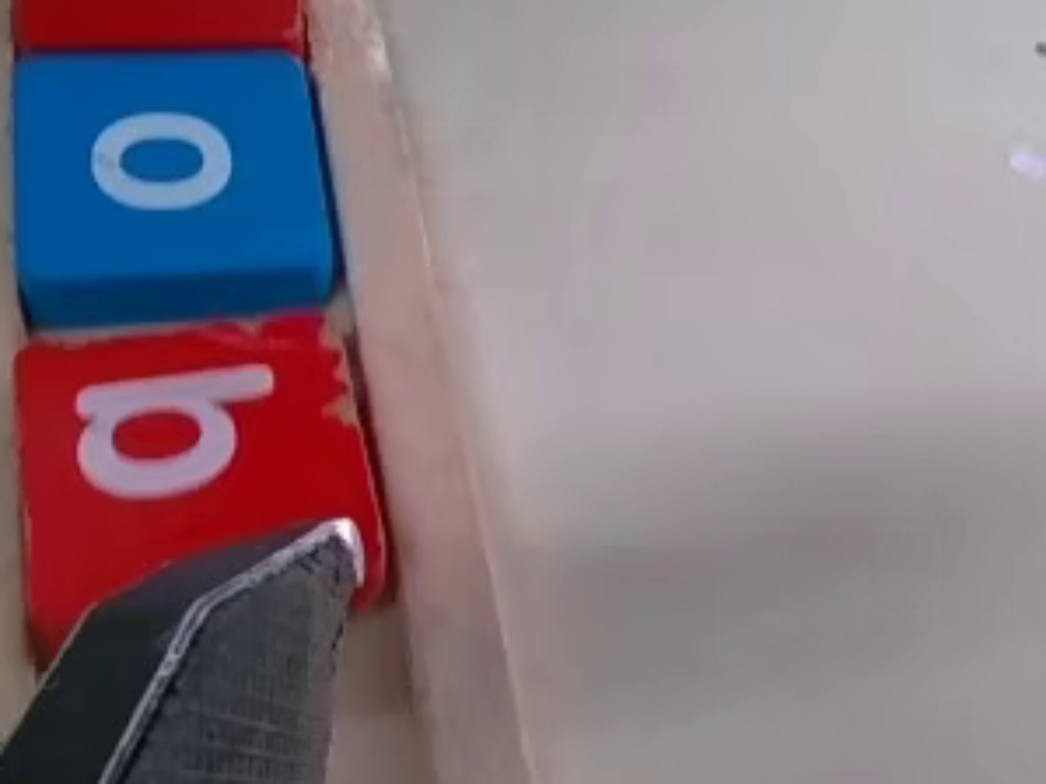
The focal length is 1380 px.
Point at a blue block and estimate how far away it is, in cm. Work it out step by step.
Position in the image: (169, 176)
Edges: (14, 191), (325, 186)
Span in pixels = sqrt((325 - 14)**2 + (191 - 186)**2) = 311 px
Actual span ~ 3.1 cm
Distance from the camera = focal length * actual span / span in pixels = 1380 * 3.1 / 311 = 13.8 cm
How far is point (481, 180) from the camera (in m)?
0.17
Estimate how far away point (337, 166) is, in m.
0.16
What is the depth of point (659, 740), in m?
0.13
